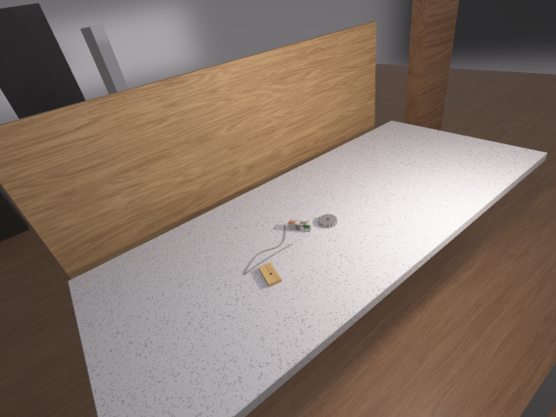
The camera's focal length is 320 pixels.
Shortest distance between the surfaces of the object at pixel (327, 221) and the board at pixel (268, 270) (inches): 7.8
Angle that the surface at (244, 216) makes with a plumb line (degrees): 90
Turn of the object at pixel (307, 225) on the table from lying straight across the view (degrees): 20
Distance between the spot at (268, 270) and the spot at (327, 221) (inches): 9.5
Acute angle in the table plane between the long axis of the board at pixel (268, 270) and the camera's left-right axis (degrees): 66
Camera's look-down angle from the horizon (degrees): 34
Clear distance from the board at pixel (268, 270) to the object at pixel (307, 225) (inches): 5.8
